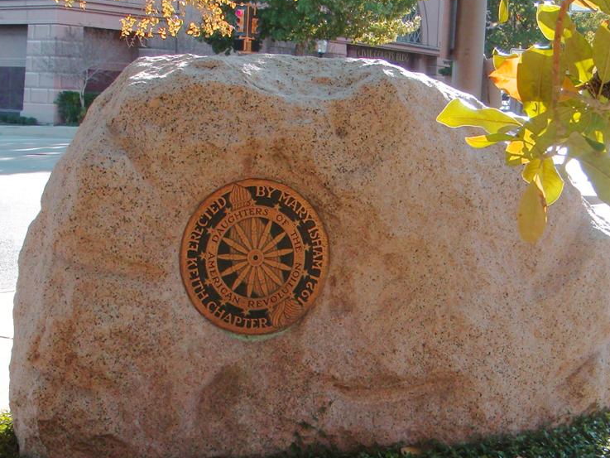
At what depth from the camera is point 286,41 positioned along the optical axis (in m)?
32.4

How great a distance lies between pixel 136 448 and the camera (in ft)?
12.9

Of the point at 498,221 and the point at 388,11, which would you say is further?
the point at 388,11

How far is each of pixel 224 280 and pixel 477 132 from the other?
1.46 metres

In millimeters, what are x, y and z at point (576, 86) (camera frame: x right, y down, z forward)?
(697, -365, 2246)

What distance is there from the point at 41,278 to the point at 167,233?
585 millimetres

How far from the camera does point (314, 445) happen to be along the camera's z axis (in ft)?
13.6

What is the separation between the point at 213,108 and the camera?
3.94m

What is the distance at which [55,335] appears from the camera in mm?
3761

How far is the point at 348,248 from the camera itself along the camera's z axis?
412 centimetres

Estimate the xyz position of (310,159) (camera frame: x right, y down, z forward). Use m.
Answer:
(0.03, -0.32, 4.02)

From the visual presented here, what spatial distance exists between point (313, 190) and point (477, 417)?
1378mm

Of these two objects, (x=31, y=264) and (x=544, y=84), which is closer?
(x=544, y=84)

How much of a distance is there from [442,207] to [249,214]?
3.04ft

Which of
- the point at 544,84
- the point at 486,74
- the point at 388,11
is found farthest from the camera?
the point at 388,11

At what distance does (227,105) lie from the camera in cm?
395

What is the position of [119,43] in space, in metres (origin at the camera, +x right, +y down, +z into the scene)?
(-7.29, -7.29, 34.39)

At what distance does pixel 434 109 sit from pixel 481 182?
0.42 m

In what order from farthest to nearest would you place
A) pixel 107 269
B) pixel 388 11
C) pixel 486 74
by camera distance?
1. pixel 388 11
2. pixel 486 74
3. pixel 107 269

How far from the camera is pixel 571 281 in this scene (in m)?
4.43

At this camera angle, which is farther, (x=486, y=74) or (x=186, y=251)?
(x=486, y=74)

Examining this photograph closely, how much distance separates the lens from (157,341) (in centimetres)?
388

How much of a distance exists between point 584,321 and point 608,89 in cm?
249
